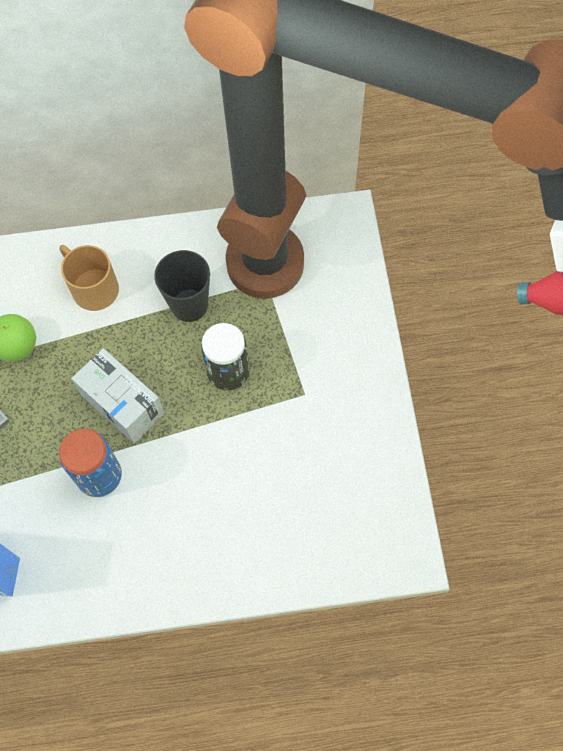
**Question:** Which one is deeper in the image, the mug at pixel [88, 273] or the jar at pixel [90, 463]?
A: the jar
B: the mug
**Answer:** B

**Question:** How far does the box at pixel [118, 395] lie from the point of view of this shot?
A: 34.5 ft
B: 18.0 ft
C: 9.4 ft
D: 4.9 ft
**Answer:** D

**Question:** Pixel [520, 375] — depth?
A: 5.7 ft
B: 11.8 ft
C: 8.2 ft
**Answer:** C

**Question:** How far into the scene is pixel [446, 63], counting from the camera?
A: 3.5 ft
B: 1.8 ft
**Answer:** A

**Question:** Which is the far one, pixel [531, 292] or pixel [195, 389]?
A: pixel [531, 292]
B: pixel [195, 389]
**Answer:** B

